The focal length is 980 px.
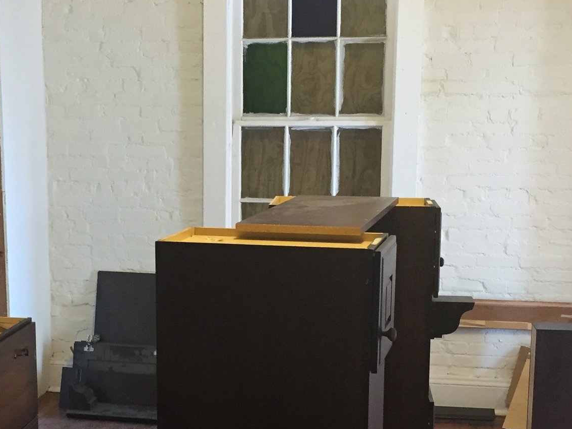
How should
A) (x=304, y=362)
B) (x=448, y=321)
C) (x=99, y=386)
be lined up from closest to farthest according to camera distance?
(x=304, y=362) → (x=448, y=321) → (x=99, y=386)

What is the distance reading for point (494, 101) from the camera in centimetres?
530

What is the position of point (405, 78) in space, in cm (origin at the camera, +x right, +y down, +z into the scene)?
(62, -70, 528)

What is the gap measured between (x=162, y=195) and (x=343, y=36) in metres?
1.32

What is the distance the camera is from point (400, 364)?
10.4 ft

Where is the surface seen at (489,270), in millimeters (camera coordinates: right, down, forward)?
(1095, 308, 5383)

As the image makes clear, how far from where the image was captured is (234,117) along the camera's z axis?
5516 mm

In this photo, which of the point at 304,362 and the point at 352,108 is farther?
the point at 352,108

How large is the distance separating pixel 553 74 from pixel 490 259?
101 centimetres

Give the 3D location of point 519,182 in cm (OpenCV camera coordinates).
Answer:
(124, -16, 534)

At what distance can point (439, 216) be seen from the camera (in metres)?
3.05

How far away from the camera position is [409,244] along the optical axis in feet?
10.2

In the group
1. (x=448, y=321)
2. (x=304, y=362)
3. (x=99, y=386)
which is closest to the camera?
(x=304, y=362)

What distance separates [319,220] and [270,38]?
3292mm

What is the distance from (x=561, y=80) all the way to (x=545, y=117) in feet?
0.65

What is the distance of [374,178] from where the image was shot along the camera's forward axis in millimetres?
5509

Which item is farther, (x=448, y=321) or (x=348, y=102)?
(x=348, y=102)

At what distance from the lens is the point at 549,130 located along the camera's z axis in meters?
5.29

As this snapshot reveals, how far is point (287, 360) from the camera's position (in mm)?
2163

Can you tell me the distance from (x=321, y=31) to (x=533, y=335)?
197 cm

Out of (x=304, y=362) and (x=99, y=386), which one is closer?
(x=304, y=362)

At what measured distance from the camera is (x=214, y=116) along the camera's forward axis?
541 centimetres

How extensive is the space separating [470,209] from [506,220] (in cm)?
20
